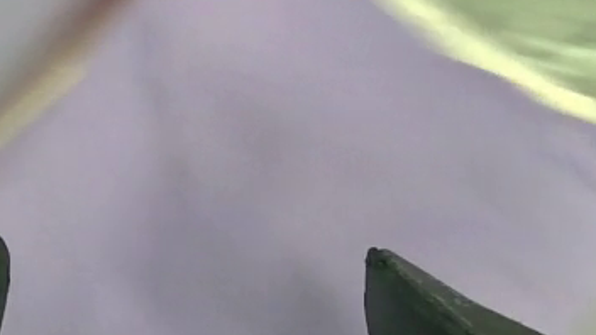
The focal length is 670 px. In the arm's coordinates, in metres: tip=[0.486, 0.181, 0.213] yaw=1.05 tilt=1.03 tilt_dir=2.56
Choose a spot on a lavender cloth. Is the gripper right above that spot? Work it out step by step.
Lavender cloth: pixel (259, 127)
Going straight down, the gripper lands at: (167, 268)
Gap right in the image ≈ 0.039 m
Gap up in the image ≈ 0.062 m
Image right, in the arm's axes = (cos(yaw), sin(yaw)) = (cos(1.05), sin(1.05)) = (0.498, 0.867)
Image up, in the arm's axes = (-sin(yaw), cos(yaw)) = (-0.867, 0.498)
Move = gap right × image right + gap up × image up = 0.039 × (0.498, 0.867) + 0.062 × (-0.867, 0.498) = (-0.034, 0.065) m
Target = tip + move = (0.486, 0.181) + (-0.034, 0.065) = (0.452, 0.246) m
Distance to move = √((-0.034)² + 0.065²) = 0.073 m
Lined up (within 0.02 m)? 0.073 ≥ 0.02, so no
